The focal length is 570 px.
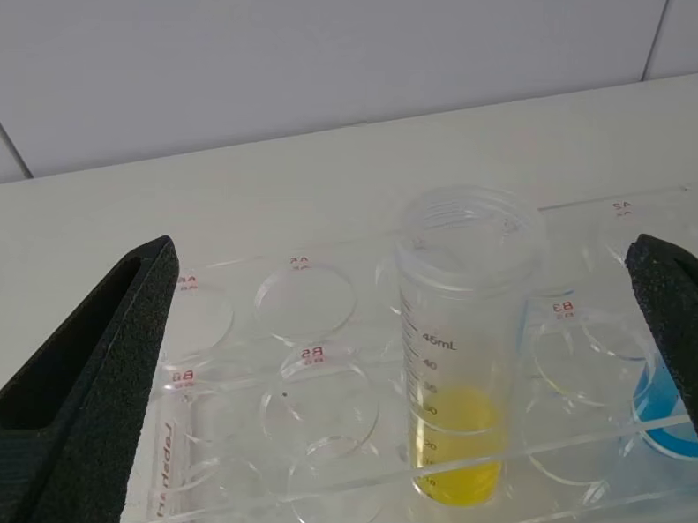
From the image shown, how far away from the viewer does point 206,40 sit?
31.3cm

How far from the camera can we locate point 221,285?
0.28 metres

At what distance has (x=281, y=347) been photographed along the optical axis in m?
0.25

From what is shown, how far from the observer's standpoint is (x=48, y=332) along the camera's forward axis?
10.69 inches

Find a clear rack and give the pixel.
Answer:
(243, 522)

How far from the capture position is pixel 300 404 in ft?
0.76

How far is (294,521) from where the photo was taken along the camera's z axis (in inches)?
7.84

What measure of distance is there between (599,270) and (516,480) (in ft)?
0.38

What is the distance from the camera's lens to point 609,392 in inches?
8.65

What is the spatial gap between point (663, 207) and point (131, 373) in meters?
0.29

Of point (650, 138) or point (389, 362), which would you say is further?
point (650, 138)

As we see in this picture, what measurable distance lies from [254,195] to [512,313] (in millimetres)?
231

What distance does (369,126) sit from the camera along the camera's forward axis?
361 mm

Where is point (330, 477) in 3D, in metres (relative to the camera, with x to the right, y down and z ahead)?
(-0.007, 0.080, 0.209)

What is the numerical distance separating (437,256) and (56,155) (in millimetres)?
307

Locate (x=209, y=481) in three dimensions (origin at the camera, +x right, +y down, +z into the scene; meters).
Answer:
(-0.052, 0.082, 0.213)

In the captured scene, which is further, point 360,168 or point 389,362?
point 360,168

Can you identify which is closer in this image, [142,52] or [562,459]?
[562,459]
